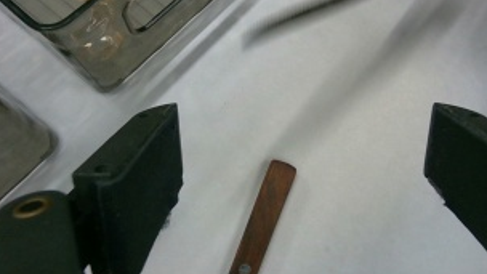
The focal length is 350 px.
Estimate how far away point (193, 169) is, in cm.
20.5
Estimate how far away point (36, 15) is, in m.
0.225
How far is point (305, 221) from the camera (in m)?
0.202
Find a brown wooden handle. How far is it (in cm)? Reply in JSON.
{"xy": [281, 175], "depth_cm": 20.1}
